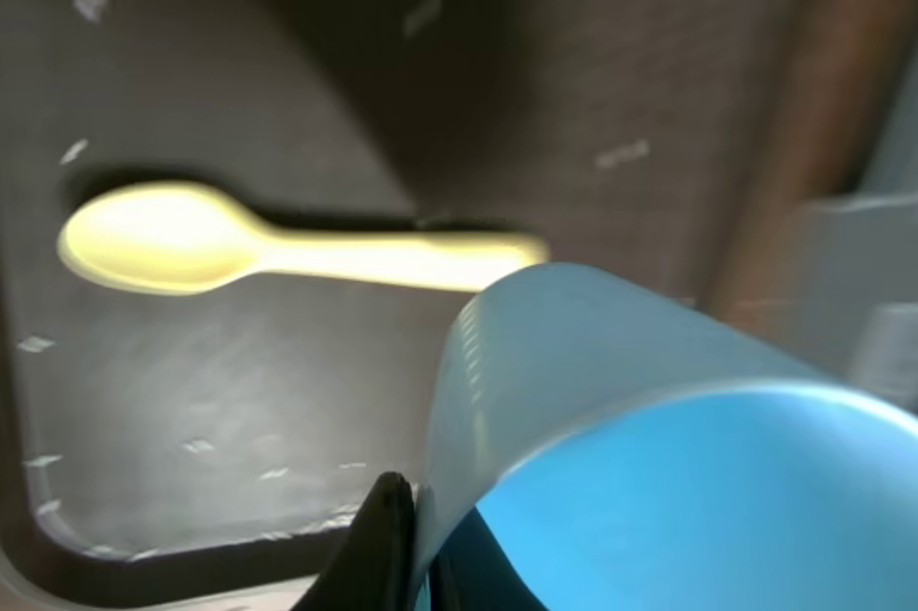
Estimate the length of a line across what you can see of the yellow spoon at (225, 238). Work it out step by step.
True size ≈ 16.5 cm
Edge pixels: (60, 238), (533, 238)
Apparent size = 533 - 60 = 473 px
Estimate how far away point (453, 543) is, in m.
0.067
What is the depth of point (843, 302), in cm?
26.9
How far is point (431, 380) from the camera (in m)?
0.236
